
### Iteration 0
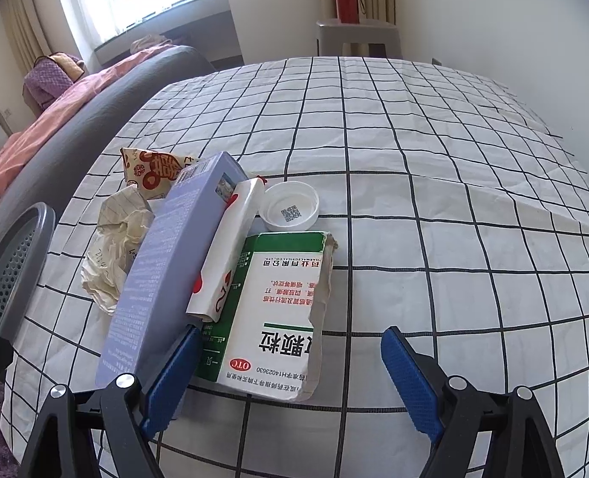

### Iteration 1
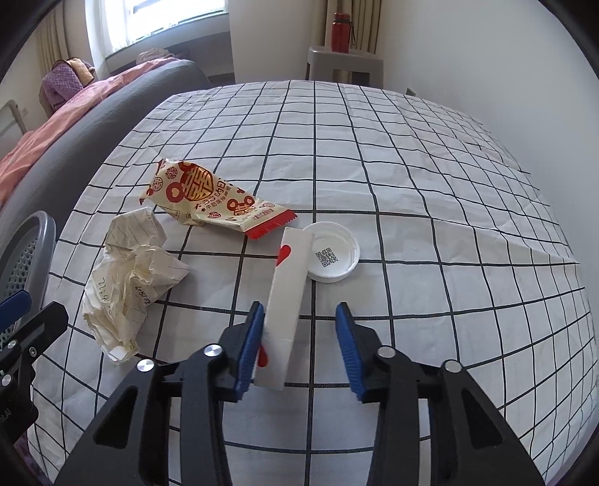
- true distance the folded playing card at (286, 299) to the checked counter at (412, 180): 17 cm
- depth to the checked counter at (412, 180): 19 cm
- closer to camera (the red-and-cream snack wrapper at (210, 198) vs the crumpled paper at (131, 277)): the crumpled paper
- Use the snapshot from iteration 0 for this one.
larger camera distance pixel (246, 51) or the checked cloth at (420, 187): pixel (246, 51)
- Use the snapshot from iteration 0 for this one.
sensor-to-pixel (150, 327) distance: 9 cm
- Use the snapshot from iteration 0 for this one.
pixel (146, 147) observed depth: 28 cm
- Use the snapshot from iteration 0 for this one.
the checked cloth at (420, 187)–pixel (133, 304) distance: 20 cm
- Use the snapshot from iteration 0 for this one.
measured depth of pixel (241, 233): 13 cm
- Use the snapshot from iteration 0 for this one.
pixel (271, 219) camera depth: 17 cm
